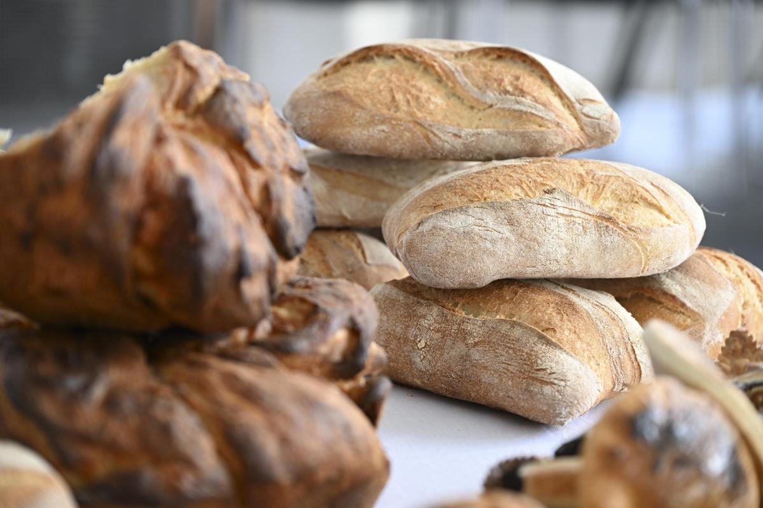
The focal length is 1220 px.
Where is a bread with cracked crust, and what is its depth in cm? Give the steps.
Position in the image: (449, 103)
Edges: (290, 98), (615, 114)
Size in the image = sqrt((615 - 290)^2 + (114 - 98)^2) = 325 px
True size: about 26.0 cm
Depth = focal length * true size / size in the image = 1220 * 26.0 / 325 = 97.6 cm
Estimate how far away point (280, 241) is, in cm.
64.9
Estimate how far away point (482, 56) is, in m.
0.994
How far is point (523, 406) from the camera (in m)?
0.846
